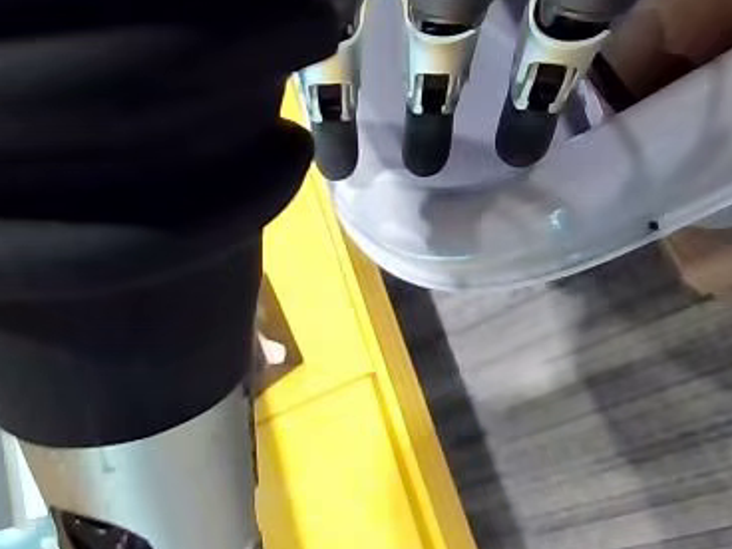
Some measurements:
Query: Please tell me the depth of the spot at pixel [508, 259] as seen from the camera.
Result: That's 0.159 m.
Query: Which sits closer to the camera, the spot at pixel [303, 480] or the spot at pixel [663, 197], in this frame?
Result: I'd say the spot at pixel [663, 197].
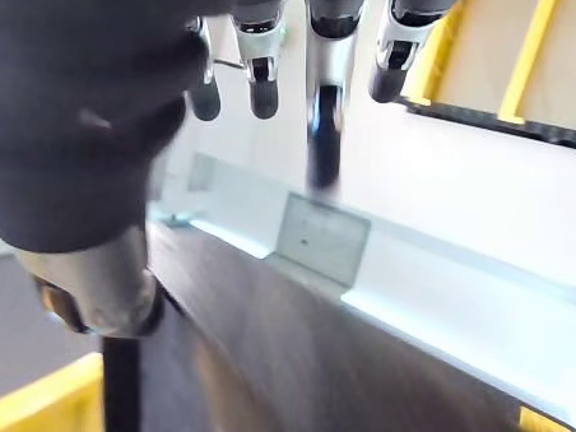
Query: Please tell me the depth of the spot at pixel [55, 269] as seen from the camera.
Result: That's 0.069 m.
Query: Which sits closer to the camera, the spot at pixel [47, 89] or the spot at pixel [263, 13], in this frame?
Result: I'd say the spot at pixel [47, 89].
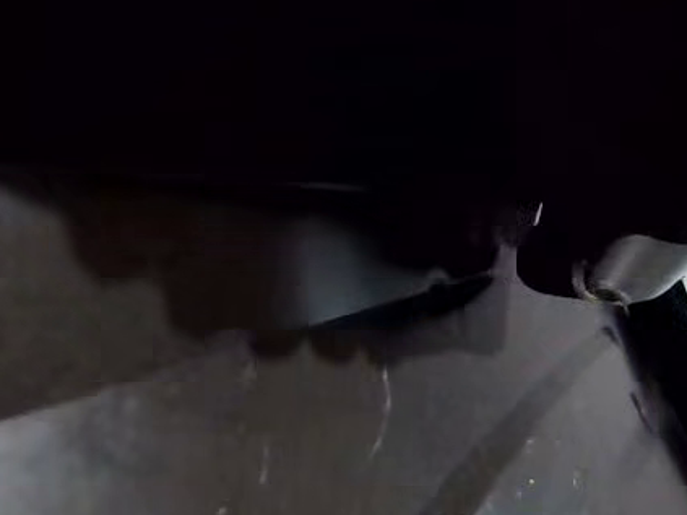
Query: Please tell me the depth of the spot at pixel [46, 169] as seen from the camera.
Result: That's 0.061 m.
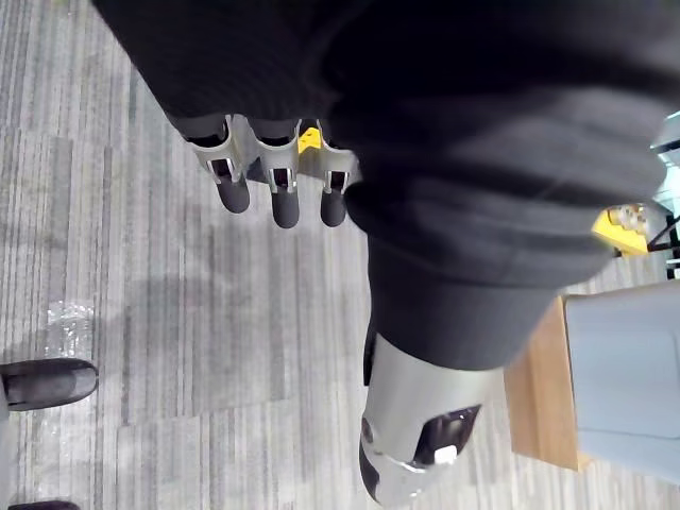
Query: Please tell me the depth of the spot at pixel [557, 162] as seen from the camera.
Result: That's 0.055 m.
